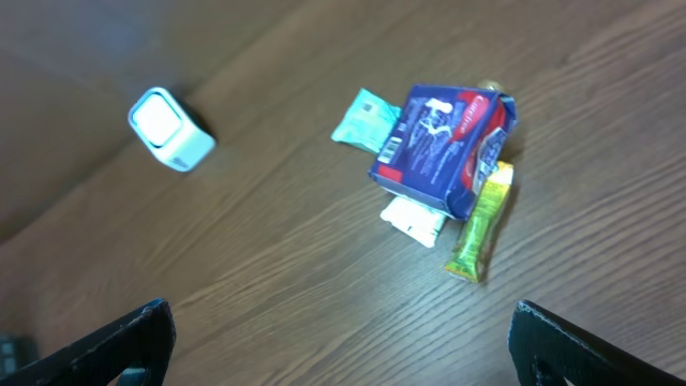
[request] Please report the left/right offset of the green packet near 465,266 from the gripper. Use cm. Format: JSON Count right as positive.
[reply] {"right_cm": 12.9}
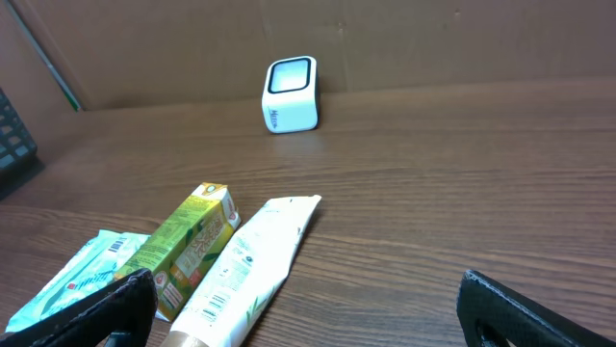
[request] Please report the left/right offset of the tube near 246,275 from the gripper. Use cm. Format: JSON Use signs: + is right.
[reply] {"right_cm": -5.2}
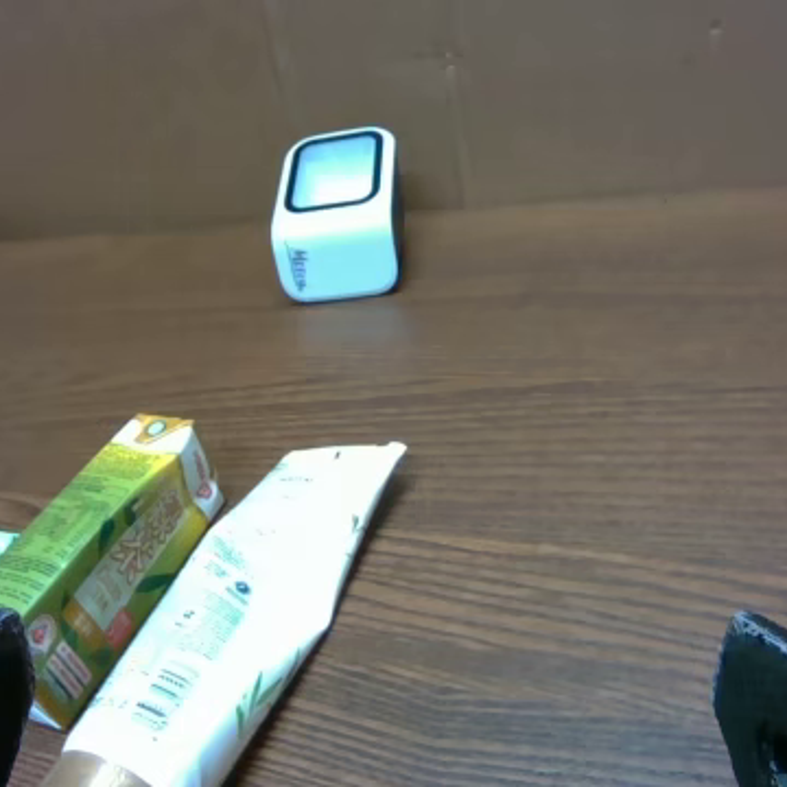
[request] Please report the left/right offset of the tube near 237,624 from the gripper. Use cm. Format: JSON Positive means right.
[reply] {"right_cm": -5.2}
